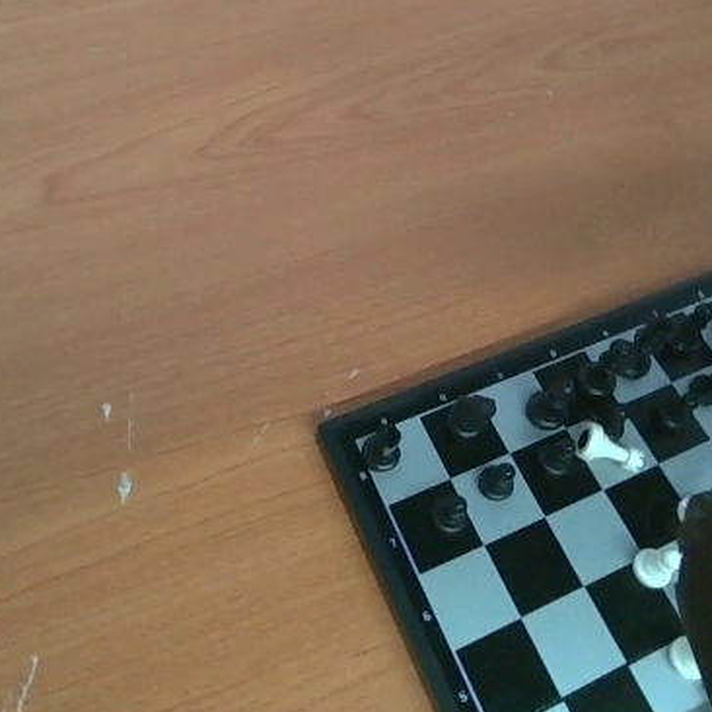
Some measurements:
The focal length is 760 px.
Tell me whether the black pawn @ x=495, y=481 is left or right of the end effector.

right

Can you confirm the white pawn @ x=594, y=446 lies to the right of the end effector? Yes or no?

Yes.

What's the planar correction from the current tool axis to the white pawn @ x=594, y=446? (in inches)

4.7 right, then 5.7 down

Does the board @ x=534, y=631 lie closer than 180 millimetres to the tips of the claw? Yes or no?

No.

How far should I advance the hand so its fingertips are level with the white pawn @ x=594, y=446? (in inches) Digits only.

8.0

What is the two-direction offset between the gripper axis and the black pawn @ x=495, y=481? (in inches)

2.9 right, then 6.2 down

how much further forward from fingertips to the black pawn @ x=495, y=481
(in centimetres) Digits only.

19.4

